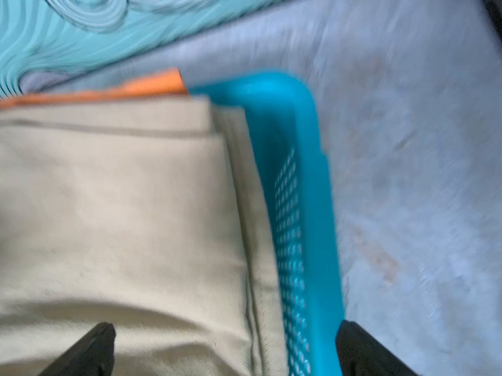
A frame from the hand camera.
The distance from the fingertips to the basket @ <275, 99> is 14.1 cm.
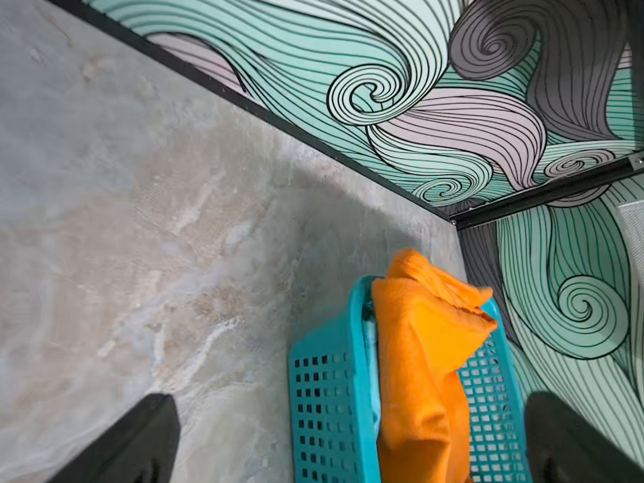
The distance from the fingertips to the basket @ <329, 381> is 18.8 cm.
